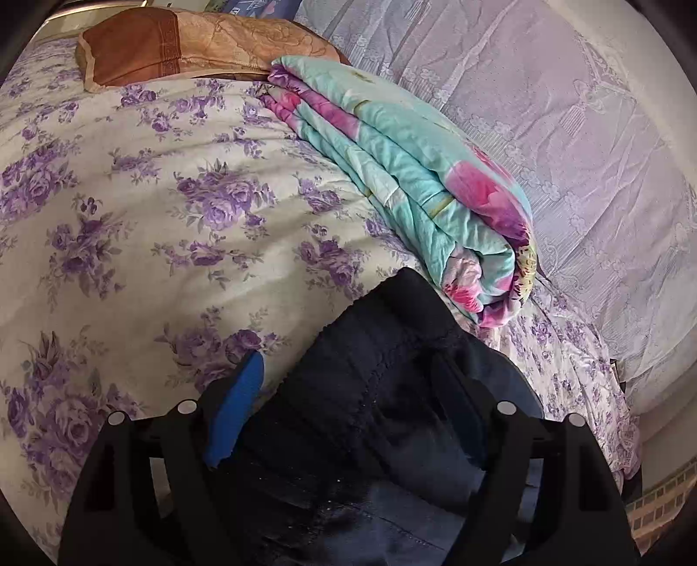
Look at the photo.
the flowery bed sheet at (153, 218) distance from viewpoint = 0.12 m.
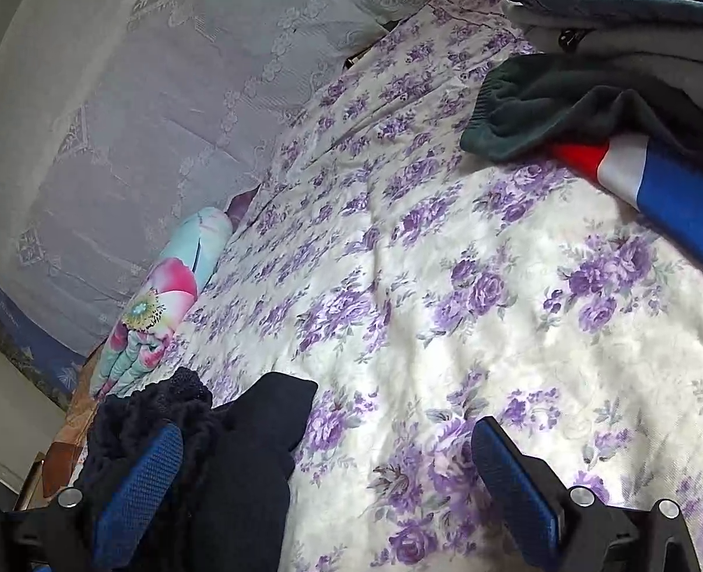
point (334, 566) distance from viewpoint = 0.11 m.
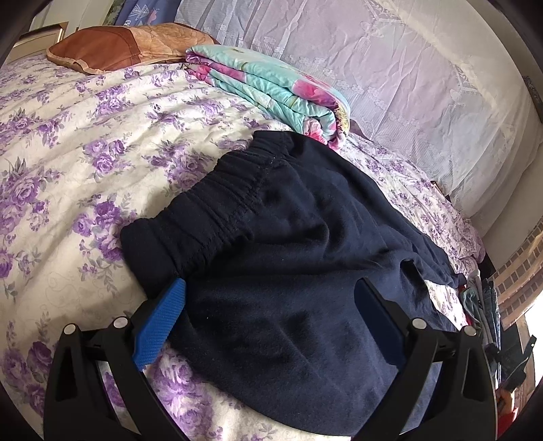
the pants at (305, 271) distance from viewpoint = 0.15 m.
